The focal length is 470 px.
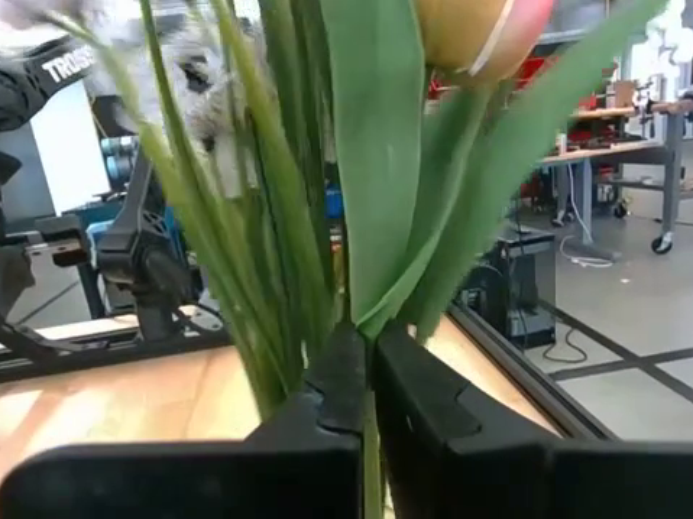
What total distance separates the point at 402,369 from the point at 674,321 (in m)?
2.672

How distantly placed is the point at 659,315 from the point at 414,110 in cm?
270.8

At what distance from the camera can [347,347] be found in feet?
0.291

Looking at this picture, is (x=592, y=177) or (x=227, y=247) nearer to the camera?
(x=227, y=247)

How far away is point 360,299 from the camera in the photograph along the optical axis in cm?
11.2

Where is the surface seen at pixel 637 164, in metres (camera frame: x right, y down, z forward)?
(2.175, -0.715, 3.554)

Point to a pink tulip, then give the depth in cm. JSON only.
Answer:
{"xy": [476, 32], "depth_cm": 10.1}

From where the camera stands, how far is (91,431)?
1.402 ft

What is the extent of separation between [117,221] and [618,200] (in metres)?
4.168

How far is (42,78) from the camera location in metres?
0.452

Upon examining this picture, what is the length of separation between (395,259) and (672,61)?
3.693 meters

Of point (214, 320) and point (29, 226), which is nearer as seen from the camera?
point (29, 226)

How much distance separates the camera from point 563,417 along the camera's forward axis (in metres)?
0.355

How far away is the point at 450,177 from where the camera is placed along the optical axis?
0.113 meters

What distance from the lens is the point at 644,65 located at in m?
3.045

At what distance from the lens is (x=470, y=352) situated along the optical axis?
49.2 centimetres

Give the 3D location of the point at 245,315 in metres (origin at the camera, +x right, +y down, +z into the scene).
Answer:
(-0.026, 0.015, 0.120)

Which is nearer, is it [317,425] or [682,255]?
[317,425]
